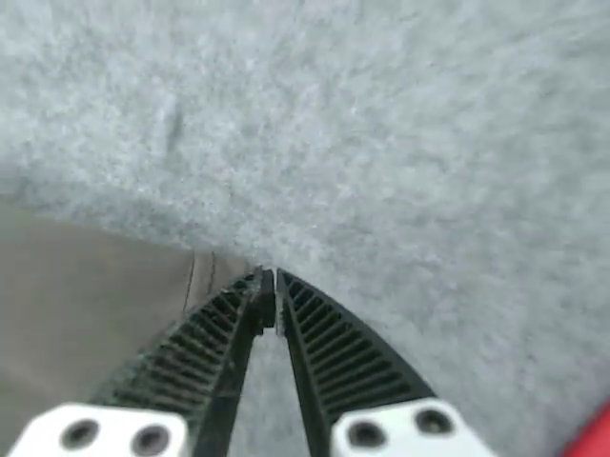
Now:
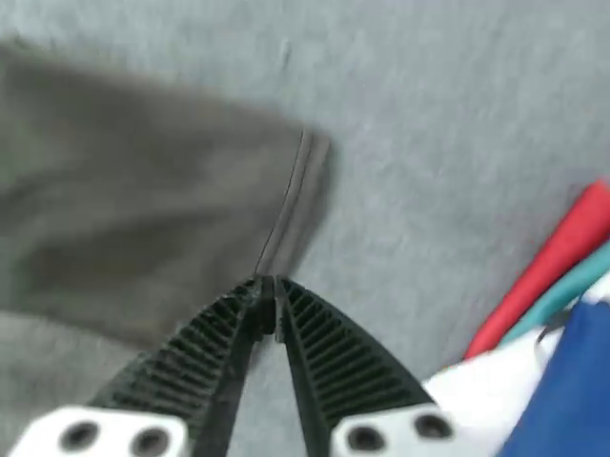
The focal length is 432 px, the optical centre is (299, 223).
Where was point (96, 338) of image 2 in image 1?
out of view
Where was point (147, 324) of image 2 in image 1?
out of view
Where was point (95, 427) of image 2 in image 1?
on the gripper
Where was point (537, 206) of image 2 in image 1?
[561, 407]
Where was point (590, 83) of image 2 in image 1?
out of view
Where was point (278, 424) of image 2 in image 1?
out of view
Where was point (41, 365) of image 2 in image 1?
out of view
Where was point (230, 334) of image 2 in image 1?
on the gripper
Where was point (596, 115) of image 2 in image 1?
out of view
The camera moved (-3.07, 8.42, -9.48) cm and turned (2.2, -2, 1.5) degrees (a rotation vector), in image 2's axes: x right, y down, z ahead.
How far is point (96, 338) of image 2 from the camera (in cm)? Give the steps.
Match in image 1: out of view, so can't triangulate
Estimated depth: about 26.7 cm
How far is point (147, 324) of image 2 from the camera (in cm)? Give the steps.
Match in image 1: out of view, so can't triangulate
Estimated depth: about 26.5 cm
